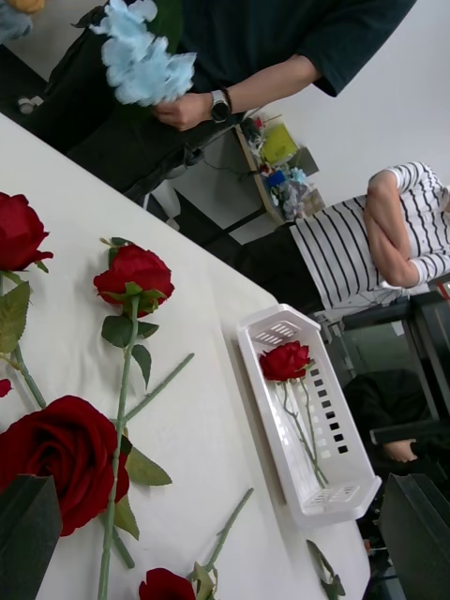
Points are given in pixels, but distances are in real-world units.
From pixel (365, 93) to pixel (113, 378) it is 264.9 cm.
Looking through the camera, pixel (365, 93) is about 236.7 cm away.
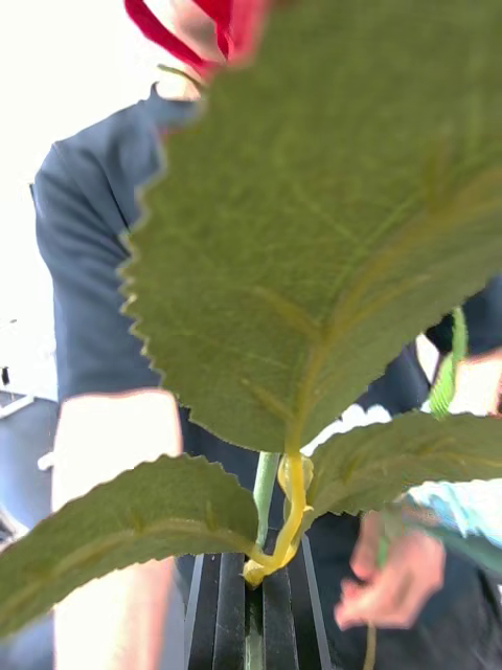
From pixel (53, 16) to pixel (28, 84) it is 30.9 cm.
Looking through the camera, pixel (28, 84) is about 191.4 cm away.
